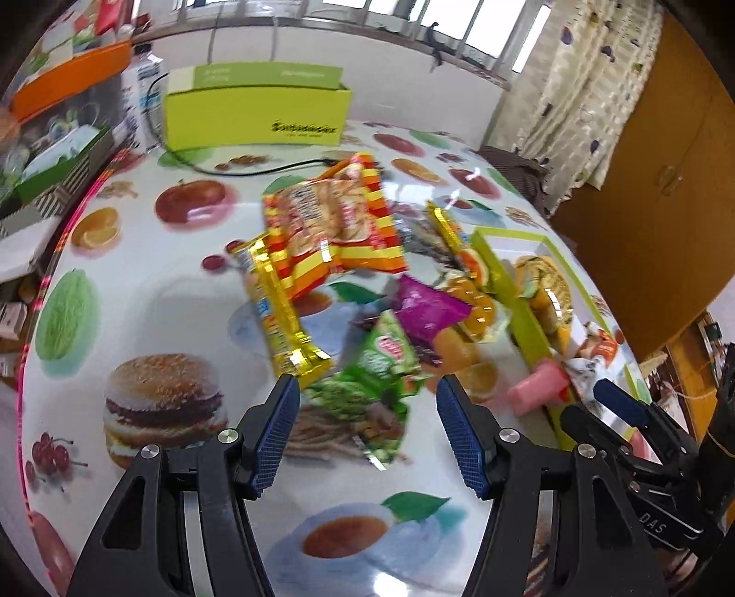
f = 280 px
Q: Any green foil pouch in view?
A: Yes
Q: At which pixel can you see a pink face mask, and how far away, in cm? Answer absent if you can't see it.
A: absent
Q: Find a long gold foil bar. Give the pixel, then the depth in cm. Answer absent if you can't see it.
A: x=280, y=312, 16.8 cm
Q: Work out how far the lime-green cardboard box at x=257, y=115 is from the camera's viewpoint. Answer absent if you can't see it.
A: About 29.3 cm
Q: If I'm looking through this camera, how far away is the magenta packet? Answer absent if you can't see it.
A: About 18.3 cm
